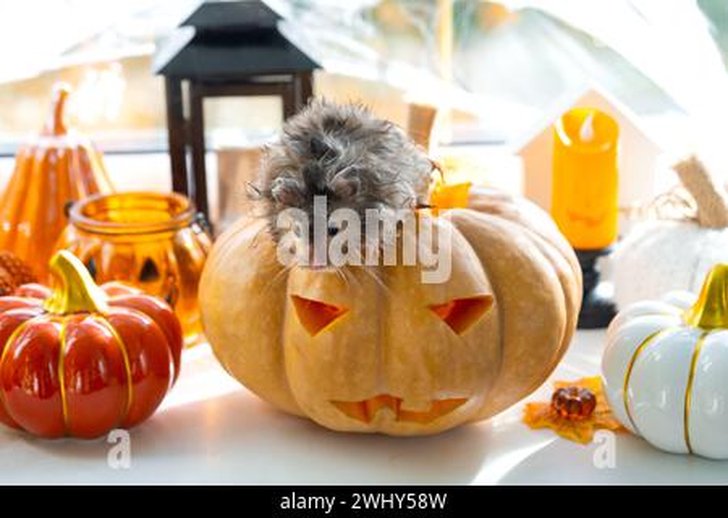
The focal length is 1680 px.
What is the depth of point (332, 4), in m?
1.38
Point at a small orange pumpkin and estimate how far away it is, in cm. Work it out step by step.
Position in the image: (397, 322)
Endpoints: (209, 339), (578, 306)
Size in the image = √((578 − 209)² + (339 − 306)²) = 370 px
Actual size ≈ 20.9 cm
Depth = focal length × actual size ÷ size in the image = 1680 × 20.9 ÷ 370 = 94.9 cm
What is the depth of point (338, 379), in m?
0.94
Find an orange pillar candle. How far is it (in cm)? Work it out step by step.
Position in the image: (586, 177)
Endpoints: (584, 109), (588, 248)
Size in the image = √((588 − 584)² + (248 − 109)²) = 139 px
Actual size ≈ 9.3 cm
Depth = focal length × actual size ÷ size in the image = 1680 × 9.3 ÷ 139 = 112.4 cm
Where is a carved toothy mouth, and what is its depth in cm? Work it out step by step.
Position in the image: (397, 408)
Endpoints: (332, 403), (463, 403)
Size in the image = 463 − 332 = 131 px
Actual size ≈ 7.5 cm
Depth = focal length × actual size ÷ size in the image = 1680 × 7.5 ÷ 131 = 96.2 cm
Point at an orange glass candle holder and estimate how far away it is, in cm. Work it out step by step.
Position in the image: (143, 246)
Endpoints: (76, 203), (196, 282)
Size in the image = √((196 − 76)² + (282 − 203)²) = 144 px
Actual size ≈ 9.3 cm
Depth = focal length × actual size ÷ size in the image = 1680 × 9.3 ÷ 144 = 108.5 cm
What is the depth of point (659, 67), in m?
1.30
